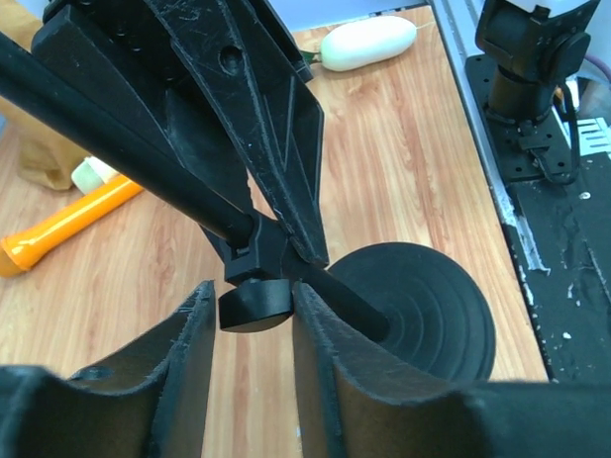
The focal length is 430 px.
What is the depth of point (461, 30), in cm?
58.6
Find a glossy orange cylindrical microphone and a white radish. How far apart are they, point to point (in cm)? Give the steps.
Glossy orange cylindrical microphone: pixel (23, 247), depth ≈ 51.8 cm
White radish: pixel (364, 42), depth ≈ 56.3 cm
Offset across the image ≈ 50.6 cm
Depth offset = 56.3 - 51.8 = 4.5 cm
Total distance = √(offset across the image² + depth offset²) = √(50.6² + 4.5²) = 50.8 cm
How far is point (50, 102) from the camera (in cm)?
9.9
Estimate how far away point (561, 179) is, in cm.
42.9
